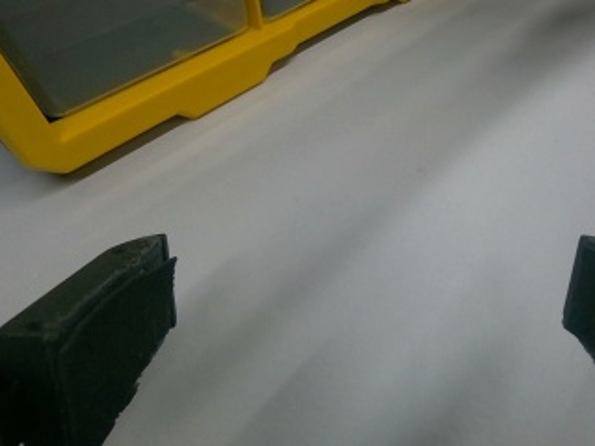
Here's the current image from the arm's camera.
Is the distance from the camera to the spot at pixel (437, 99) greater than the distance to the spot at pixel (452, 322)? (yes/no)
=> Yes
Is the distance from the camera to the spot at pixel (452, 104) greater than the distance to the spot at pixel (333, 56)? (yes/no)
=> No
Depth of the spot at pixel (60, 175) from the viewer? Roughly is fine. Don't use digits.
=> Twenty-one centimetres
Camera-to-spot at pixel (391, 153) range? Roughly is fine. Don't use digits.
=> Twenty centimetres
